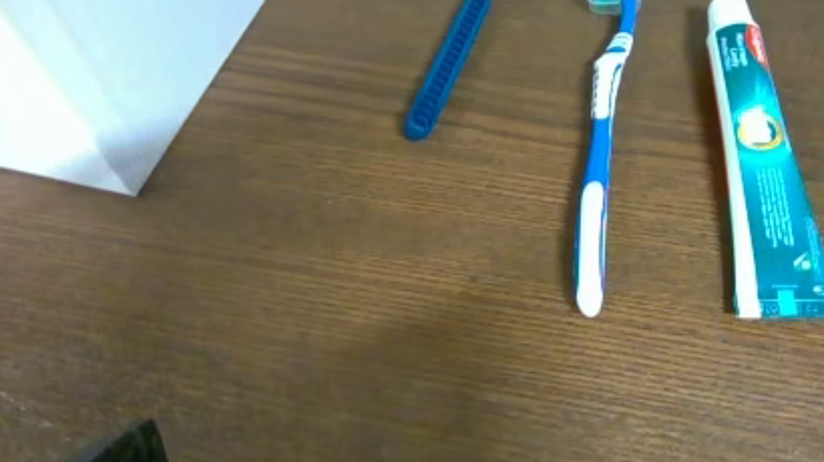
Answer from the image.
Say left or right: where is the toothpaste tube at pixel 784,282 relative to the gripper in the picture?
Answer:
Right
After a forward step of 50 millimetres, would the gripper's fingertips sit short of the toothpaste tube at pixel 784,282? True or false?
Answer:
True
